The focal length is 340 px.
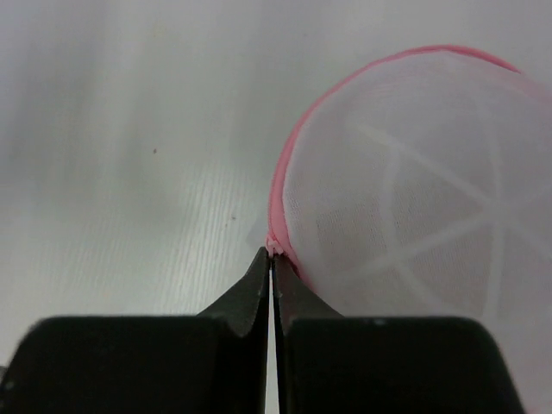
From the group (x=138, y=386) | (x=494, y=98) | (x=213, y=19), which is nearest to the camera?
(x=138, y=386)

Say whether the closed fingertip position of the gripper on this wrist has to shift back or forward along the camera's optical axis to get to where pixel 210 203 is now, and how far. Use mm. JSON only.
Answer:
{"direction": "forward", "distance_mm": 116}

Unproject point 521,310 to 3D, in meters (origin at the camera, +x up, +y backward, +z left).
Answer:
(-0.070, -0.228, -0.169)

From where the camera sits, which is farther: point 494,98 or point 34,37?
point 34,37

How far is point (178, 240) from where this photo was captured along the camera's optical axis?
0.879ft

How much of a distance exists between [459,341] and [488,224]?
23.8cm

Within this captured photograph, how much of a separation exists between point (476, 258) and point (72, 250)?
313 mm

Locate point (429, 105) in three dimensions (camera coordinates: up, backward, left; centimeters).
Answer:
(7.1, -23.2, -10.7)

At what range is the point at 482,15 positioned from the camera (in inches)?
9.46

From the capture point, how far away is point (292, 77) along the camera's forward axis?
25.6 cm

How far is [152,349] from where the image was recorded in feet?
0.10

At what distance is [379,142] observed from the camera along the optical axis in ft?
0.78

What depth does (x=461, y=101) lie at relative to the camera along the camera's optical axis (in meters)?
0.23

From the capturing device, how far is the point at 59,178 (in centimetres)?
27.9

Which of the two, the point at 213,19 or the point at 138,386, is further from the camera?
the point at 213,19

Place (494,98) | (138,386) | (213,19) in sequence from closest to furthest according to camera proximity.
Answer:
1. (138,386)
2. (494,98)
3. (213,19)

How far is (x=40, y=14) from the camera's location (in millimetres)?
279

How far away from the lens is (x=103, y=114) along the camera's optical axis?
0.27m

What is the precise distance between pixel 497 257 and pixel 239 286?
0.21 meters

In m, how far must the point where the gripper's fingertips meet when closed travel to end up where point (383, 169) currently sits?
0.13

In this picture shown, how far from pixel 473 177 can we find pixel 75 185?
0.31 meters

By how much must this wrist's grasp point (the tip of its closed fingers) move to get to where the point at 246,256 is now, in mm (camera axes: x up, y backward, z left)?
(-17, -113, 20)

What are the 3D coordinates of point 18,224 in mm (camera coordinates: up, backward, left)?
(-14, -284, 218)

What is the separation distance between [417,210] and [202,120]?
17.5 cm

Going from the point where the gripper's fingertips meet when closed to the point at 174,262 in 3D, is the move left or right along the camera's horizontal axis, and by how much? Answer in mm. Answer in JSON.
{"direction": "left", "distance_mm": 78}

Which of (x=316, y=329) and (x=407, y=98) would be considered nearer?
(x=316, y=329)

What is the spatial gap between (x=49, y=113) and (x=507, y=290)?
0.38 m
